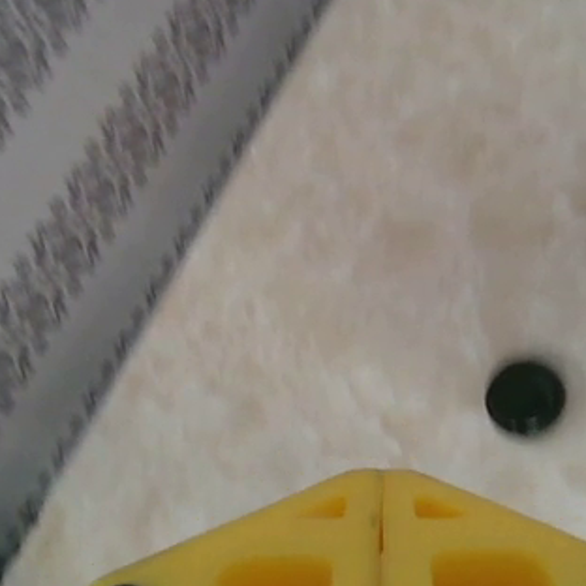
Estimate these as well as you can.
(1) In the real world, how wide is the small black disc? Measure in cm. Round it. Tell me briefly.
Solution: Around 5 cm across.
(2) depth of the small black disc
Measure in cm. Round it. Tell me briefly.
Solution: Approximately 43 cm.
